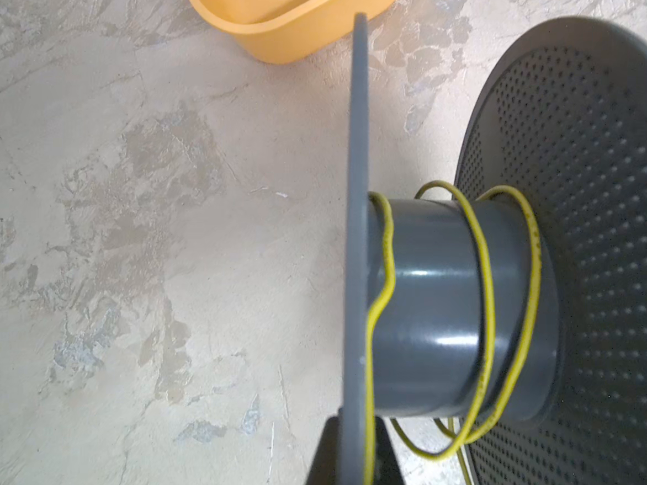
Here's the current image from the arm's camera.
[INFO] additional distance the spot at (128, 331) beyond the grey spool located at (435, 309) (cm): 20.7
[INFO] the spot at (410, 31) camera distance (cm): 27.5
[INFO] depth of the spot at (53, 232) (cm): 33.4
[INFO] range to the spot at (16, 305) (cm): 33.8
[INFO] measured distance the grey spool located at (435, 309) to the spot at (410, 31) (cm): 24.1
[INFO] the spot at (183, 324) z-depth (cm): 30.5
[INFO] range to the spot at (329, 171) (cm): 28.4
[INFO] the spot at (477, 132) distance to camera (cm): 15.9
